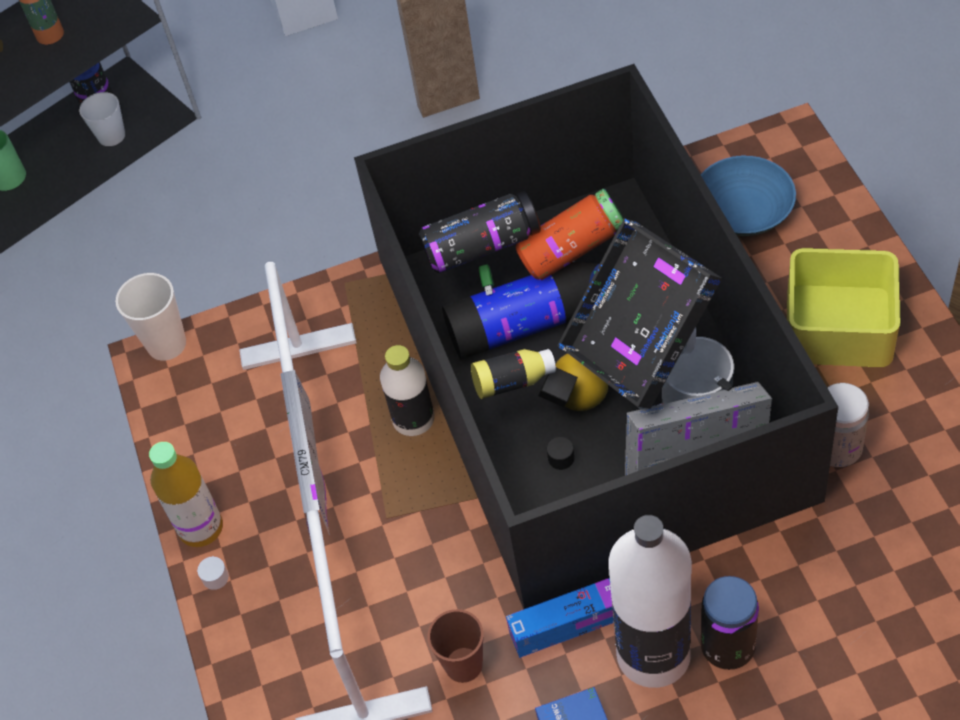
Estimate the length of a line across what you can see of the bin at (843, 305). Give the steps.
Actual size ~ 15.5 cm
Endpoints: (843, 250), (843, 365)
Size in pixels = 365 - 250 = 115 px
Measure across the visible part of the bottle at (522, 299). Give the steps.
Actual size ~ 7.4 cm
Endpoints: (516, 280), (534, 332)
Size in pixels = sqrt((534 - 516)**2 + (332 - 280)**2) = 55 px
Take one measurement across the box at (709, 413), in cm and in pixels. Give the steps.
Actual size ~ 18.4 cm
Endpoints: (626, 444), (766, 393)
Size in pixels = sqrt((766 - 626)**2 + (444 - 393)**2) = 149 px
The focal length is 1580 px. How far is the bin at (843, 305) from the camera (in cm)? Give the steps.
Distance = focal length * actual size / size in pixels = 1580 * 15.5 / 115 = 213.0 cm
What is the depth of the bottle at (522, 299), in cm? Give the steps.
Distance = focal length * actual size / size in pixels = 1580 * 7.4 / 55 = 212.6 cm
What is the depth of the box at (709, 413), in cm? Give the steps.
Distance = focal length * actual size / size in pixels = 1580 * 18.4 / 149 = 195.1 cm
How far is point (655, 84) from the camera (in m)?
3.53
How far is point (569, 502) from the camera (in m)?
1.76
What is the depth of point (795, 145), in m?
2.31
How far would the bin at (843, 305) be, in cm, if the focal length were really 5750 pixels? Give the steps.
Distance = focal length * actual size / size in pixels = 5750 * 15.5 / 115 = 775.0 cm
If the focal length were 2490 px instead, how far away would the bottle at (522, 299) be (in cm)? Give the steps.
Distance = focal length * actual size / size in pixels = 2490 * 7.4 / 55 = 335.0 cm
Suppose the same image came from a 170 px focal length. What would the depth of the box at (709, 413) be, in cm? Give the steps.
Distance = focal length * actual size / size in pixels = 170 * 18.4 / 149 = 21.0 cm
